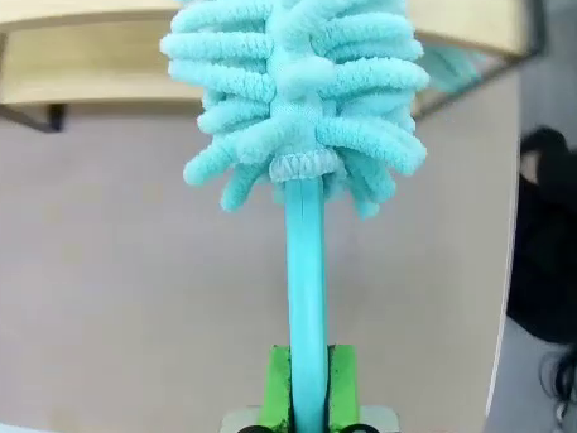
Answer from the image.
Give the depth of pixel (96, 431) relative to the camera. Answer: 53.9 centimeters
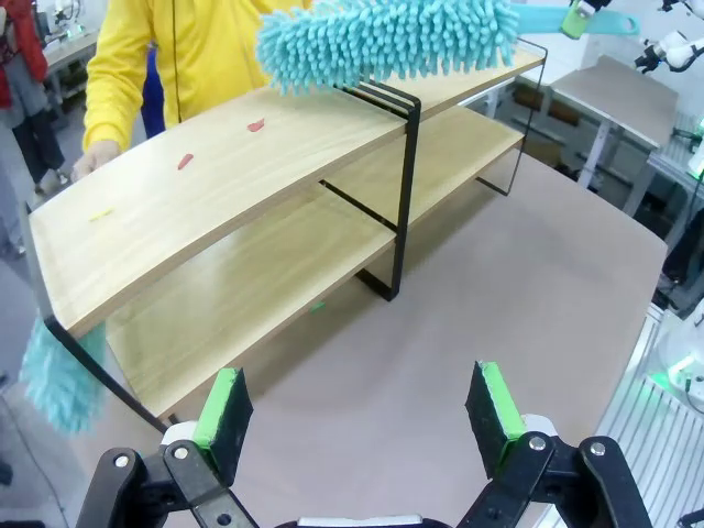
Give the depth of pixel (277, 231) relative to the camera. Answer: 62.2 centimeters
